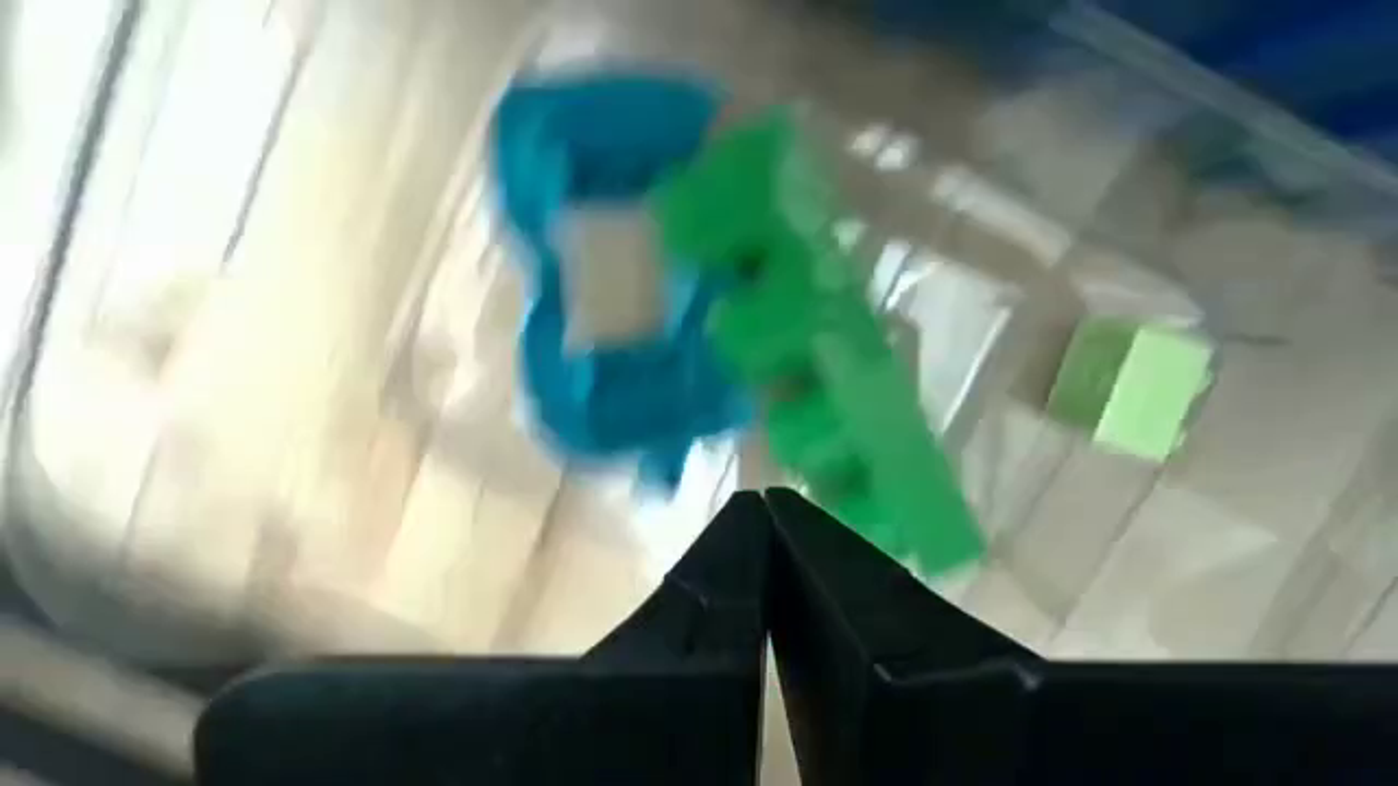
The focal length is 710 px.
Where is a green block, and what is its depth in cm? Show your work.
Pixel: (1132, 372)
Opposite edges: (1105, 444), (1154, 327)
Span in pixels = √((1154 − 1105)² + (444 − 327)²) = 127 px
Actual span ≈ 3.4 cm
Depth = focal length × actual span ÷ span in pixels = 710 × 3.4 ÷ 127 = 19.0 cm
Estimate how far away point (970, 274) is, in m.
0.20
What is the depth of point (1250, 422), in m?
0.21
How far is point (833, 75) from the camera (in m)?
0.20
